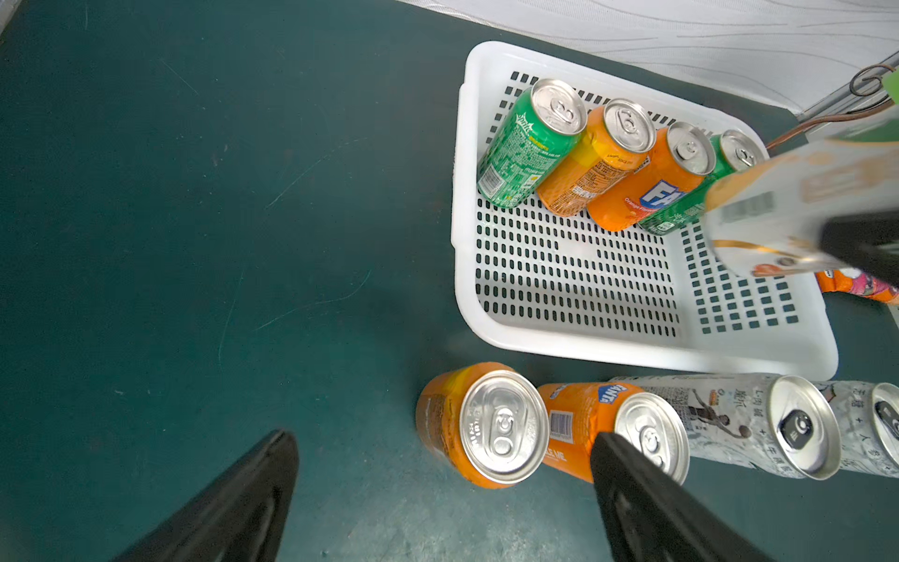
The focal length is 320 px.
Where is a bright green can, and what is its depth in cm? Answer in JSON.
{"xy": [538, 135], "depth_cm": 25.9}
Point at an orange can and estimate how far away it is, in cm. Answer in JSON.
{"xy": [482, 422], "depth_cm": 17.3}
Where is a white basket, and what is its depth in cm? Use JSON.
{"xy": [641, 301], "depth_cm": 36.2}
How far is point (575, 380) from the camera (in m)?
0.32
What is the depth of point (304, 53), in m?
0.36
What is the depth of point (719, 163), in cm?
29.5
